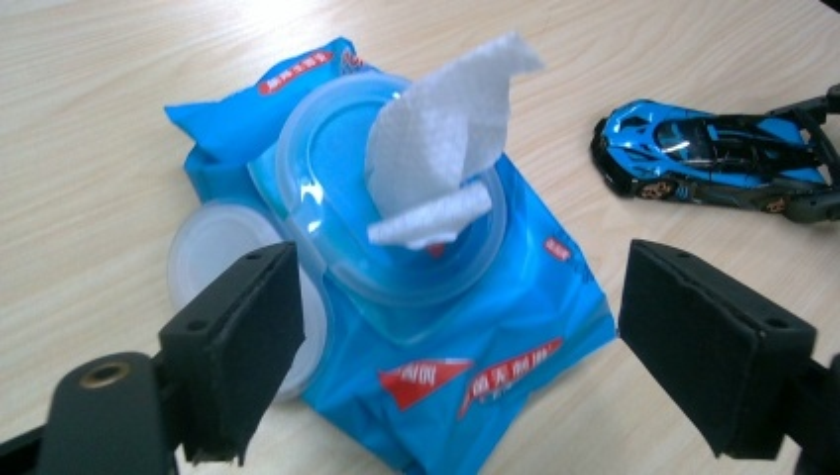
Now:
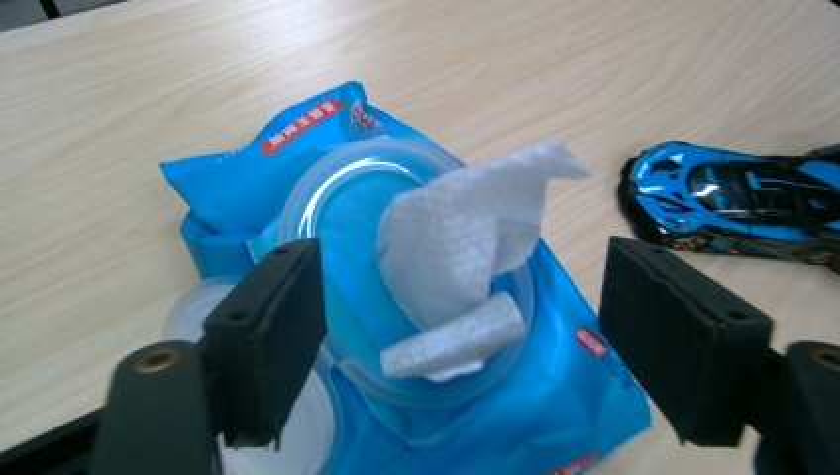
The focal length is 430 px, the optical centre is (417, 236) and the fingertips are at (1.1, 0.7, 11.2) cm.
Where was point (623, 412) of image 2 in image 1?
[583, 300]
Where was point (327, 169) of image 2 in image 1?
[319, 100]
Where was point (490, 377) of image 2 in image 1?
[468, 276]
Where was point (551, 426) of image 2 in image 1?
[522, 314]
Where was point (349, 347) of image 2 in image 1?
[340, 251]
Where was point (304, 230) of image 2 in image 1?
[298, 153]
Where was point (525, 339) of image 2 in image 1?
[499, 246]
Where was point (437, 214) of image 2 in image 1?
[415, 109]
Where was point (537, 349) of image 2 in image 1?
[510, 256]
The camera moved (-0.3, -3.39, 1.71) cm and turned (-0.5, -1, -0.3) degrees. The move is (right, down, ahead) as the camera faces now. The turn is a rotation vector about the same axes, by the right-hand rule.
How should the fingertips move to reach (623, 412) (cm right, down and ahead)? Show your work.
Same point in image 1: (583, 300)
Lens distortion: small
With the camera's turn undone = (583, 300) rotated by (0.5, 1, 0.3) degrees = (591, 297)
Shift in y = 297 - 412 = -115 px
Pixels from centre = 297 - 236 = 61 px
Depth = (focal length * move down - pixels from centre * move ahead) / shift = (430 * (-3.39) - 61 * 1.71) / (-115) = (-1457.7 - 104.31) / (-115) = -1562.01 / (-115) = 13.6 cm
Right of the camera = (x - centre x) * depth / focal length = (623 - 417) * 13.6 / 430 = 6.5 cm
Down from the camera = (y - centre y) * depth / focal length = (412 - 236) * 13.6 / 430 = 5.6 cm
Offset = (right, down, depth) - fingertips = (6.5, 5.6, 13.6) - (1.1, 0.7, 11.2) = (5.4, 4.9, 2.4) cm
Between the fingers? no
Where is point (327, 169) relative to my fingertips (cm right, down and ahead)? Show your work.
Same point in image 1: (319, 100)
Lens distortion: small
With the camera's turn undone = (319, 100) rotated by (0.5, 1, 0.3) degrees = (327, 96)
Shift in y = 96 - 169 = -73 px
Pixels from centre = 96 - 236 = -140 px
Depth = (focal length * move down - pixels from centre * move ahead) / shift = (430 * (-3.39) - (-140) * 1.71) / (-73) = (-1457.7 - (-239.4)) / (-73) = -1218.3 / (-73) = 16.7 cm
Right of the camera = (x - centre x) * depth / focal length = (327 - 417) * 16.7 / 430 = -3.5 cm
Down from the camera = (y - centre y) * depth / focal length = (169 - 236) * 16.7 / 430 = -2.6 cm
Offset = (right, down, depth) - fingertips = (-3.5, -2.6, 16.7) - (1.1, 0.7, 11.2) = (-4.6, -3.3, 5.5) cm
Between the fingers? no
